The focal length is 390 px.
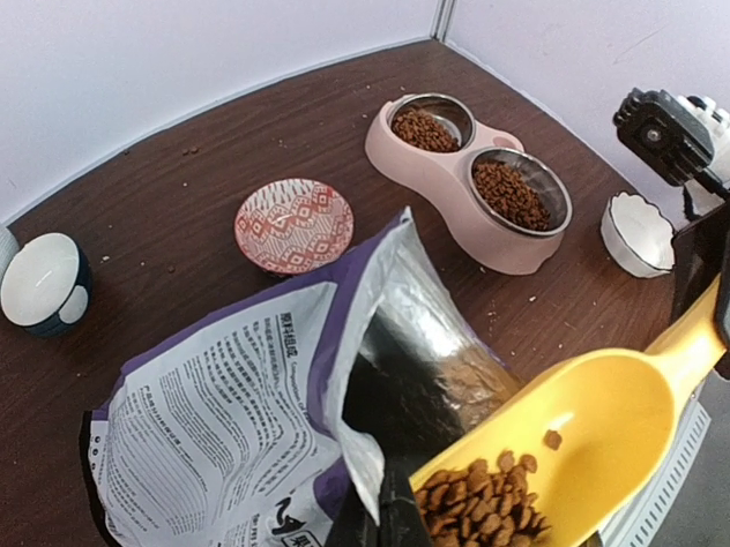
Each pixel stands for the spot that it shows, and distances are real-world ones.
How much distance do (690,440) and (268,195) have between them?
593 mm

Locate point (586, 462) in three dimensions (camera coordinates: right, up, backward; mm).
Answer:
(83, -71, -118)

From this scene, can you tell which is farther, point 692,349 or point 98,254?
point 98,254

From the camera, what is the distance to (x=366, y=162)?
506 millimetres

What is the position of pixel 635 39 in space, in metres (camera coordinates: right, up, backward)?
(0.455, 0.403, -0.467)

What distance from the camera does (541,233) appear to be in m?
0.394

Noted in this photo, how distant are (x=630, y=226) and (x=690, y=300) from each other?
1.340 ft

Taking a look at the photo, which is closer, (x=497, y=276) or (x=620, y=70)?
(x=497, y=276)

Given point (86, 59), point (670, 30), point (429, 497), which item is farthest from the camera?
point (670, 30)

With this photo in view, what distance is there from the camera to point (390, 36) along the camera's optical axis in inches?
27.66

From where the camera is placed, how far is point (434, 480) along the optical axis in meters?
0.105

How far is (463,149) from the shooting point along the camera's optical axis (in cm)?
47.7

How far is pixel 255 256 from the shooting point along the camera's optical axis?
1.254 feet

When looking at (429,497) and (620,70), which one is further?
(620,70)

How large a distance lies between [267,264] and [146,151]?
297mm

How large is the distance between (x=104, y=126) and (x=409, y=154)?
440 millimetres

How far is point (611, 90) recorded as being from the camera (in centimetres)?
56.0

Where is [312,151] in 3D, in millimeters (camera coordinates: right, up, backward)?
(-71, 165, -506)

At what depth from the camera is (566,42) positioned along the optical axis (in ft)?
1.890

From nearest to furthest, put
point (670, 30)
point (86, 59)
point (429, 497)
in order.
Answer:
point (429, 497)
point (86, 59)
point (670, 30)

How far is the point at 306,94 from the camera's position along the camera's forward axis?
57.8cm

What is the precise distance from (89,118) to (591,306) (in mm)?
724

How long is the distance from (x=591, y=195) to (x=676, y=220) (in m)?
0.227
